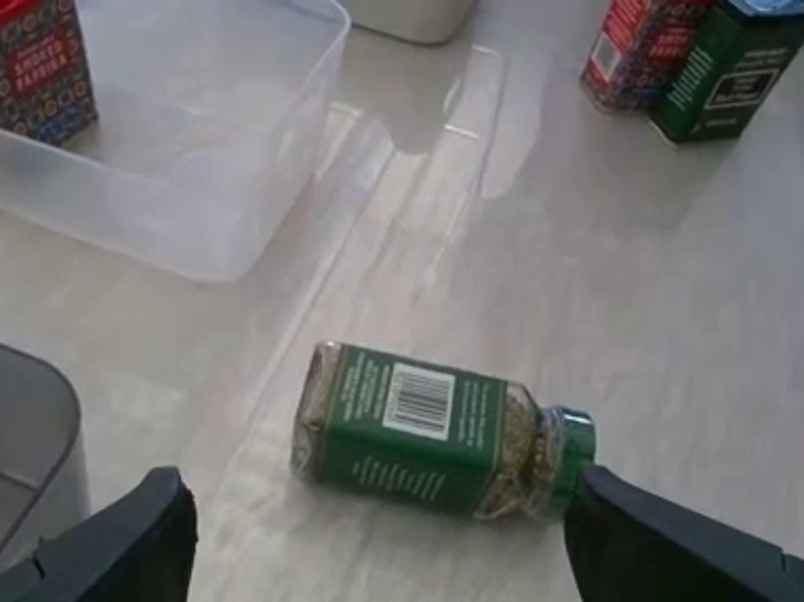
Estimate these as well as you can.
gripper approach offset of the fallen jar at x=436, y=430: 5 inches
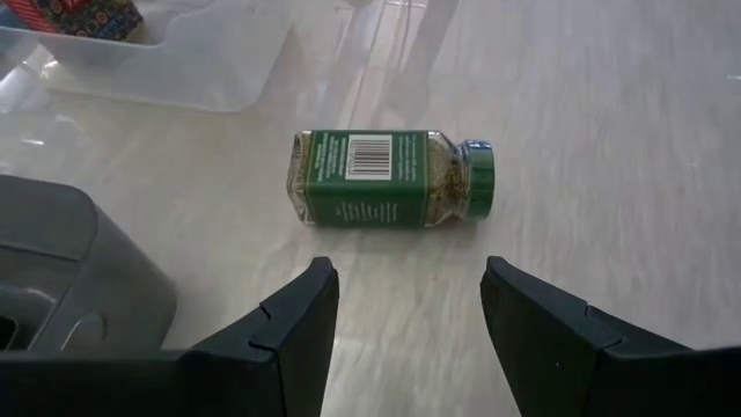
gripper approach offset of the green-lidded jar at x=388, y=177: 3 inches
